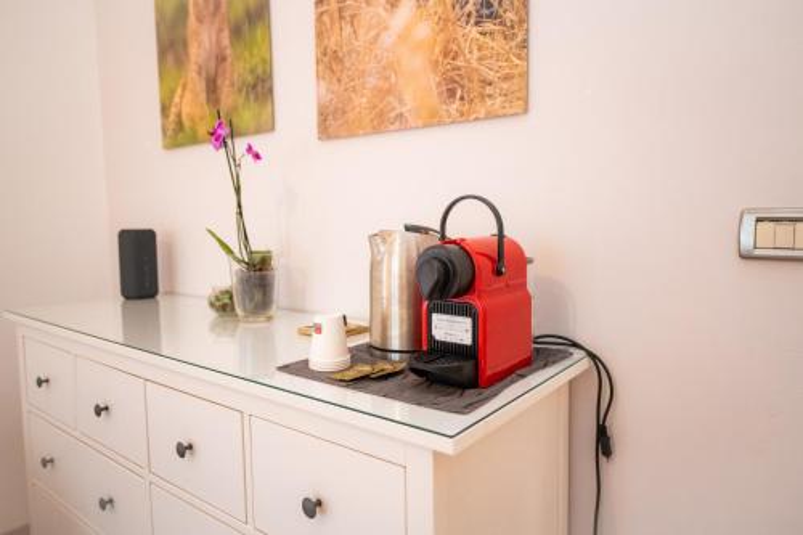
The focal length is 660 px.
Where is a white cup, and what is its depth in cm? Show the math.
Position in the image: (330, 344)
Edges: (330, 314), (330, 370)
Size in the image = 370 − 314 = 56 px
True size ≈ 9.1 cm
Depth = focal length × true size / size in the image = 660 × 9.1 / 56 = 107.2 cm
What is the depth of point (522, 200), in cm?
124.2
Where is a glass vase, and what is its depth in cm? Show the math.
Position in the image: (254, 293)
Edges: (238, 264), (262, 320)
Size in the image = √((262 − 238)² + (320 − 264)²) = 61 px
True size ≈ 13.9 cm
Depth = focal length × true size / size in the image = 660 × 13.9 / 61 = 150.4 cm
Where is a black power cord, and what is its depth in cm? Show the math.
Position in the image: (599, 413)
Edges: (575, 341), (596, 534)
Size in the image = √((596 − 575)² + (534 − 341)²) = 194 px
True size ≈ 34.3 cm
Depth = focal length × true size / size in the image = 660 × 34.3 / 194 = 116.7 cm
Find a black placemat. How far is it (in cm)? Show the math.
Position in the image: (423, 386)
Edges: (281, 370), (570, 354)
Size in the image = √((570 − 281)² + (370 − 354)²) = 289 px
True size ≈ 41.7 cm
Depth = focal length × true size / size in the image = 660 × 41.7 / 289 = 95.2 cm
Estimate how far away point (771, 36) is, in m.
1.00
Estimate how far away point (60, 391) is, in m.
1.53
